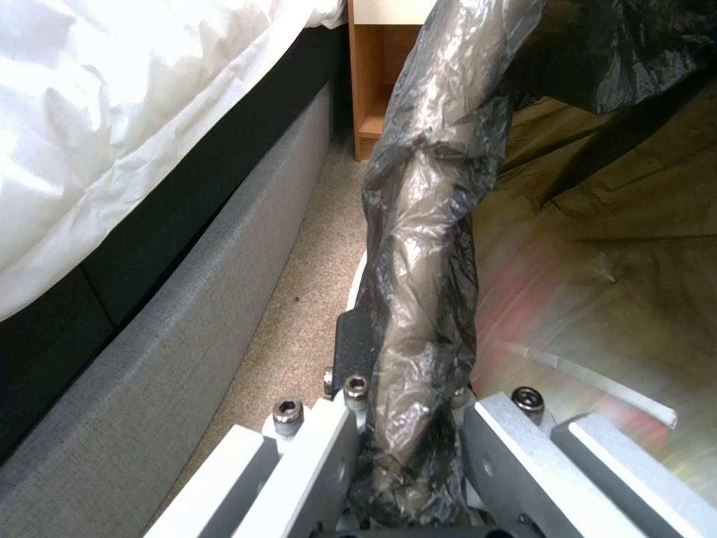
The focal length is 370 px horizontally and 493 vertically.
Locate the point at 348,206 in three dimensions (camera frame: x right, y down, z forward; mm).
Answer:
(-23, -118, 867)

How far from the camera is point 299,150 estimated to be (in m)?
0.745

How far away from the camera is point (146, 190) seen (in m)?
0.353

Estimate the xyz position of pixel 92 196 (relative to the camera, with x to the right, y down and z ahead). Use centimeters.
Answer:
(-22.3, -4.8, 30.3)

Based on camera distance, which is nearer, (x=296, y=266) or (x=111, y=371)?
(x=111, y=371)

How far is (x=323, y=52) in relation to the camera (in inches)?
31.94

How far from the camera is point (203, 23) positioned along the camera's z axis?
1.119ft

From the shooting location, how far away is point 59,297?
1.114 feet

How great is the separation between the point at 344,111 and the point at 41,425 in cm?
92.6

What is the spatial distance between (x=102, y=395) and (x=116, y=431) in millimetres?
36

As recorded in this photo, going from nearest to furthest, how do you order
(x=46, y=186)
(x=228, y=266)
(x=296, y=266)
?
(x=46, y=186), (x=228, y=266), (x=296, y=266)

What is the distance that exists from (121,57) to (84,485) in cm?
31.0

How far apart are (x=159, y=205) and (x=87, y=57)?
0.195 meters

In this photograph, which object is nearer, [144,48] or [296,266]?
[144,48]

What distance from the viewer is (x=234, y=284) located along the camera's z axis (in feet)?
1.793

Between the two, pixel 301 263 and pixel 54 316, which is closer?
pixel 54 316

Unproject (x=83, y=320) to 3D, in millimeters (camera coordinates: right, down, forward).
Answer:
(-279, 36, 366)

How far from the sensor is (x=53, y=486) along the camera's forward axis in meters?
0.335

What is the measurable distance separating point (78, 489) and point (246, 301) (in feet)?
0.932

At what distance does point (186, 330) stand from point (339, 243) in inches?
15.08

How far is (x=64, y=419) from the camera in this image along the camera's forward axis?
1.134ft

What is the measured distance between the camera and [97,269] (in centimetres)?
37.4

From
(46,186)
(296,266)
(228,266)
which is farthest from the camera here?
(296,266)
